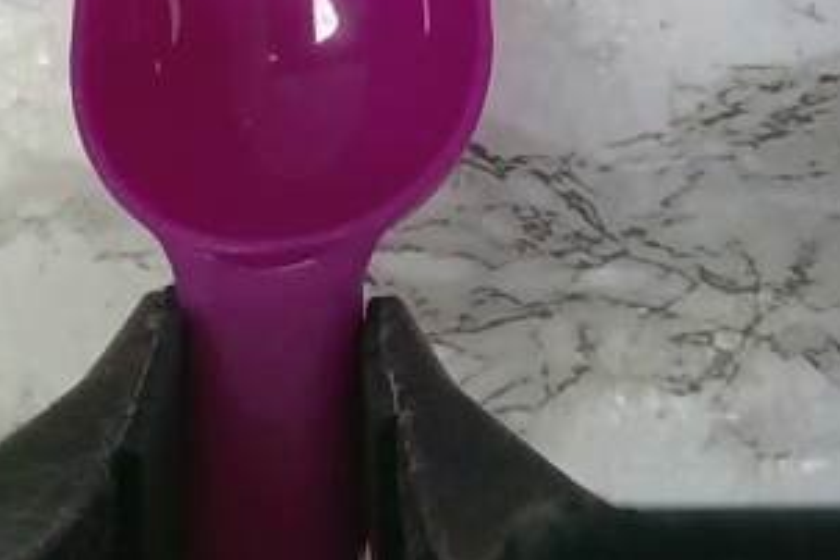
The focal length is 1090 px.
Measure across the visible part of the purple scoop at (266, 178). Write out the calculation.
Physical span ~ 4.4 cm
Endpoints: (103, 178), (444, 178)
Apparent span = 444 - 103 = 341 px
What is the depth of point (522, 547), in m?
0.04
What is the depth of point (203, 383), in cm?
13.2
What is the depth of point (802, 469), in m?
0.21
